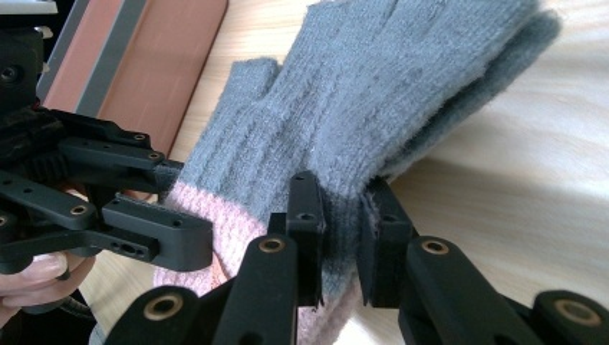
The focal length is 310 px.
* **the spot at pixel (45, 99) vs the spot at pixel (364, 253) farther:** The spot at pixel (45, 99)
* **the spot at pixel (145, 209) to the spot at pixel (68, 283) dist:** 9.1 cm
* **greater camera distance (the spot at pixel (211, 235), the spot at pixel (148, 312)):** The spot at pixel (211, 235)
* **estimated depth of the spot at pixel (145, 209):** 11.8 cm
* **spatial distance the spot at pixel (148, 312) to the spot at pixel (211, 235):** 7.4 cm
* **the spot at pixel (187, 237) depth value:** 11.5 cm
* **straight-line distance the spot at pixel (187, 237) to the spot at pixel (364, 253):** 6.8 cm
